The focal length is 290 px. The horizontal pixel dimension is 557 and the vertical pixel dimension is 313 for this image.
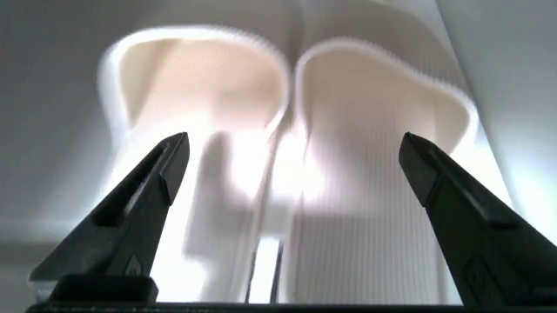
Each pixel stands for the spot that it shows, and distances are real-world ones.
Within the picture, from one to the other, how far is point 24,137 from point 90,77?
49 mm

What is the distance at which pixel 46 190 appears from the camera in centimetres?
13.9

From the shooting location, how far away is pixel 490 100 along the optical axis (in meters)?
0.180

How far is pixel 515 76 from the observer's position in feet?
0.536

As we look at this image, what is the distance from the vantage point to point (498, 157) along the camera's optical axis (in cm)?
17.0

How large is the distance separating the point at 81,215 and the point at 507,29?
0.258m

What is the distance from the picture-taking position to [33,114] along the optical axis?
0.161 meters

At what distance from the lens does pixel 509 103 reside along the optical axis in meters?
0.165

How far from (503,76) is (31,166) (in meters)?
0.270

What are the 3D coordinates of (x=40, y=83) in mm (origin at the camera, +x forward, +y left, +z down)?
(172, 142, -44)

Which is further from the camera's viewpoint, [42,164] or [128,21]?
[128,21]

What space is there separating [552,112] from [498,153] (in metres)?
0.035

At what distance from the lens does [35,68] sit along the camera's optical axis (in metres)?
0.177

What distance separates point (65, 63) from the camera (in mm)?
180

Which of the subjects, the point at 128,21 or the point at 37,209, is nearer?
the point at 37,209

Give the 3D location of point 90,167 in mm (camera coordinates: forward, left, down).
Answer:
(146, 96, 6)
